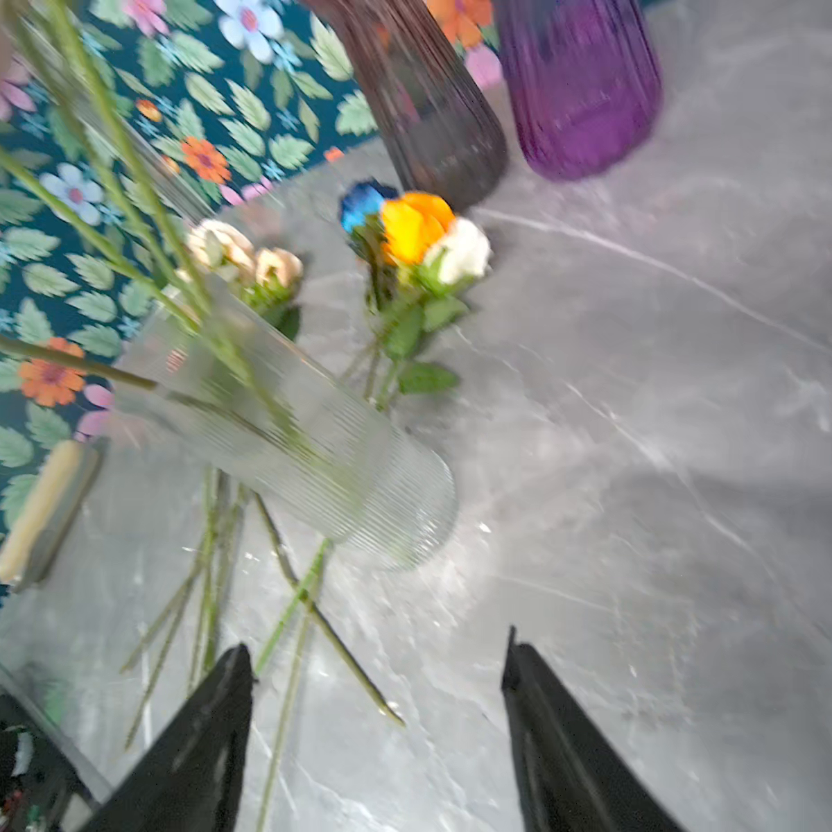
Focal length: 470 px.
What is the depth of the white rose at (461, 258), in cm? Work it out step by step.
Actual size ≈ 4.4 cm
Edges: (439, 239), (482, 276)
Size in the image = √((482 − 439)² + (276 − 239)²) = 57 px
Distance from the camera = focal length × actual size ÷ size in the image = 470 × 4.4 ÷ 57 = 36.3 cm
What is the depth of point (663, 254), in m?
0.309
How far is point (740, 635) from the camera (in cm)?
20.3
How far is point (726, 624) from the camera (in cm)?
20.8
